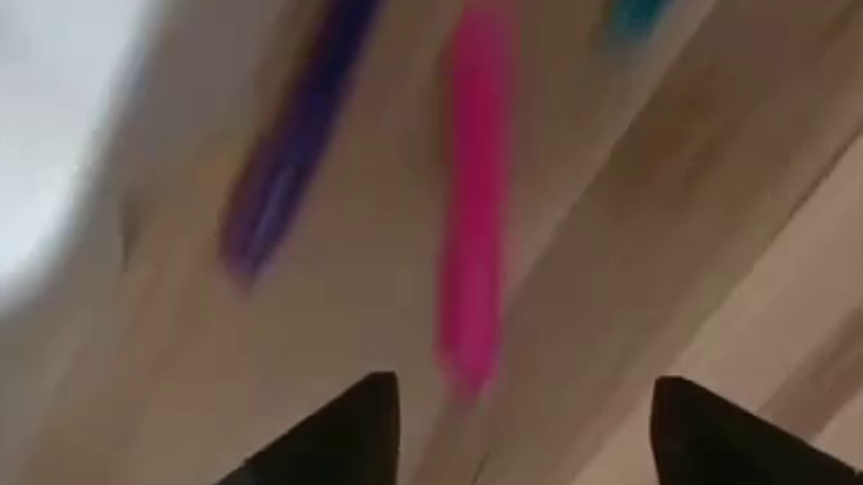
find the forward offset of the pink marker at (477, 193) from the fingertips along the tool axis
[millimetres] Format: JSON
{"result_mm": 69}

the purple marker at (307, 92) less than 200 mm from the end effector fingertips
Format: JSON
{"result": true}

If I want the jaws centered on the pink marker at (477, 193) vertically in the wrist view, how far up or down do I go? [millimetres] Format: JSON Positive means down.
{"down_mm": -18}

